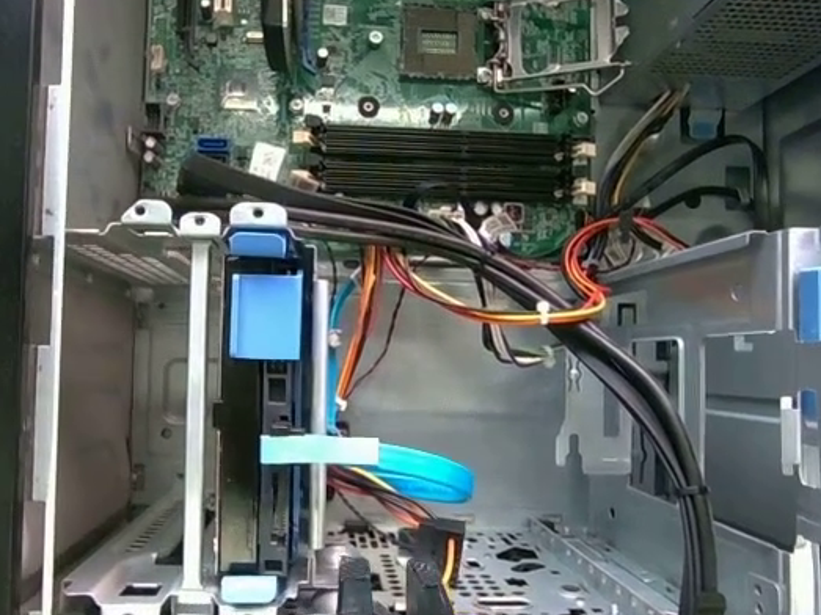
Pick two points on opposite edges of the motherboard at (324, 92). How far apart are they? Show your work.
Physical size ~ 24.4 cm
Opposite edges: (146, 81), (591, 110)
Size in pixels = sqrt((591 - 146)**2 + (110 - 81)**2) = 446 px
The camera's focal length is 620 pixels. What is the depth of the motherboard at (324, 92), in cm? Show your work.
Distance from the camera = focal length * physical size / size in pixels = 620 * 24.4 / 446 = 33.9 cm
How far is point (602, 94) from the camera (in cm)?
34.6
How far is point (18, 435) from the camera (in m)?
0.171
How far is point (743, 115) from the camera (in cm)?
35.7
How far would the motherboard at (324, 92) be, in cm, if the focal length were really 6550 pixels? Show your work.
Distance from the camera = focal length * physical size / size in pixels = 6550 * 24.4 / 446 = 358.3 cm
